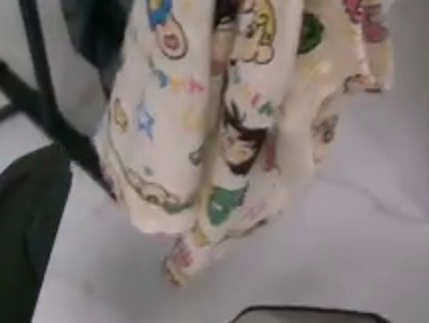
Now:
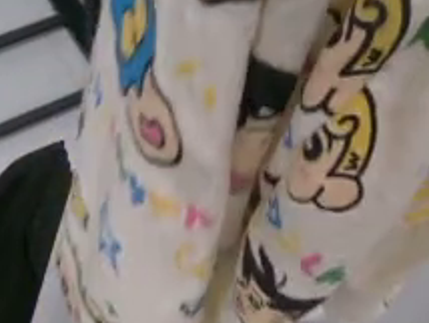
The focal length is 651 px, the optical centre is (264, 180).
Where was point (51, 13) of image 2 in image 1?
[5, 102]
